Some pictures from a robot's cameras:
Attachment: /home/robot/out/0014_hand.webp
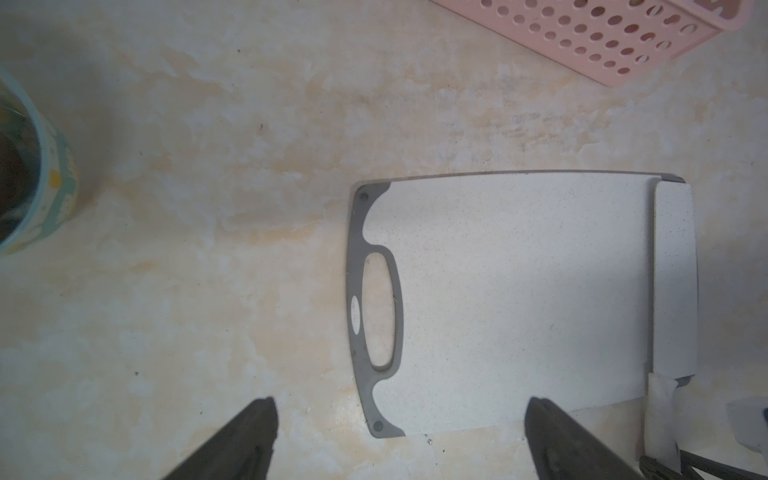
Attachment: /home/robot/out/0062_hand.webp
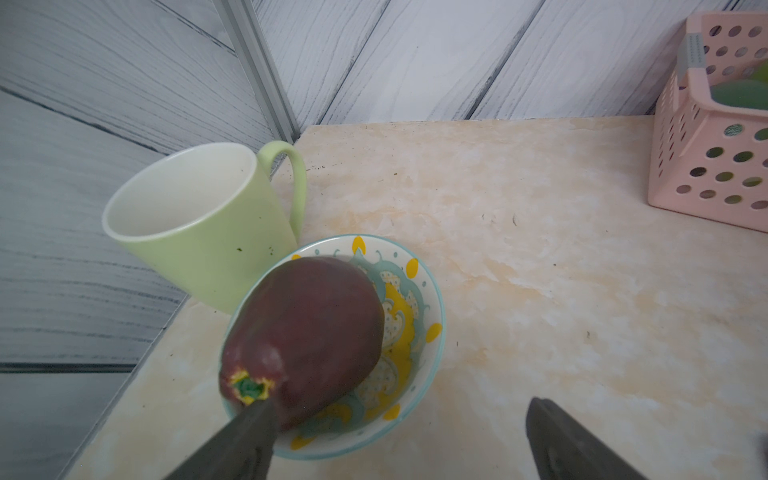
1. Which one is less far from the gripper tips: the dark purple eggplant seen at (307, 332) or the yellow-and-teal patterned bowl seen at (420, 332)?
dark purple eggplant
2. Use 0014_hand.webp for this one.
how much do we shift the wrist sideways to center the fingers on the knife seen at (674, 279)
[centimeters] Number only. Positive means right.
28.5
